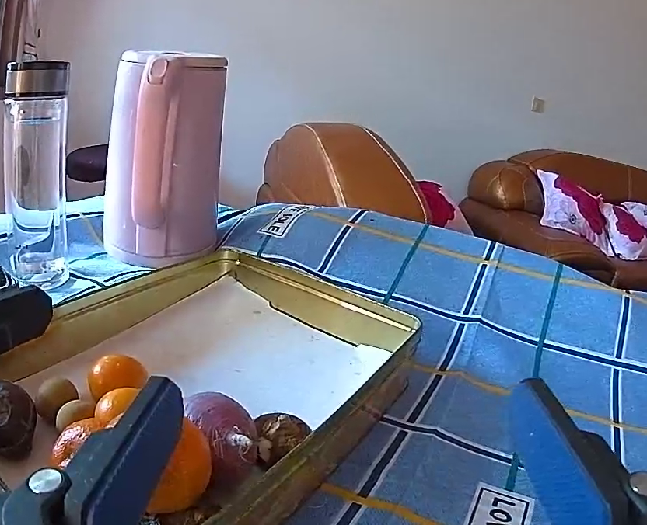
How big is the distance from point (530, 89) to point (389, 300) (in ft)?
8.936

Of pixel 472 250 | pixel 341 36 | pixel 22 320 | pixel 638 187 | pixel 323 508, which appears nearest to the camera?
pixel 22 320

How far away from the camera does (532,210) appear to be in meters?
2.403

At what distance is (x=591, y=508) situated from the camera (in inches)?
2.94

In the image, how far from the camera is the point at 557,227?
223.2 centimetres

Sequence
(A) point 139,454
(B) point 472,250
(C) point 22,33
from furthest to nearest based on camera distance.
1. (C) point 22,33
2. (B) point 472,250
3. (A) point 139,454

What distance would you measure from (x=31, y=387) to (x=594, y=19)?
3.456m

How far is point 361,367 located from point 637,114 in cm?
348.6

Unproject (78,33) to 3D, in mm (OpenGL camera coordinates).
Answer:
(-1331, 1220, -2106)

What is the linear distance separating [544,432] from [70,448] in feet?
0.650

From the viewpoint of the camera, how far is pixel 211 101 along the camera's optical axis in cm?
47.1

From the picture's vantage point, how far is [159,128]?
39.7cm

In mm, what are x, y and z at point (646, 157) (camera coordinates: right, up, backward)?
(2395, 778, -2902)

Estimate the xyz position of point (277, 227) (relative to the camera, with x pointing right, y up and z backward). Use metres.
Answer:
(-0.053, 0.040, -0.544)

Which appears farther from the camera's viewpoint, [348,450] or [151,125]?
[151,125]

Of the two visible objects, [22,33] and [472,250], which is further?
[22,33]

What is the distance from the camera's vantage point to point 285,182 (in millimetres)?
1852

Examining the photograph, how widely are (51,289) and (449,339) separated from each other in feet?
1.244

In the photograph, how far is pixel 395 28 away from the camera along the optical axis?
2.394m

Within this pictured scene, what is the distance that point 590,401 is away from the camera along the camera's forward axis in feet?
1.106

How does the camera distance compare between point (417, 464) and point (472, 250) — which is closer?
point (417, 464)

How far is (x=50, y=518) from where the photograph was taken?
0.227 ft

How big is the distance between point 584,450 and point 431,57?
8.968 feet
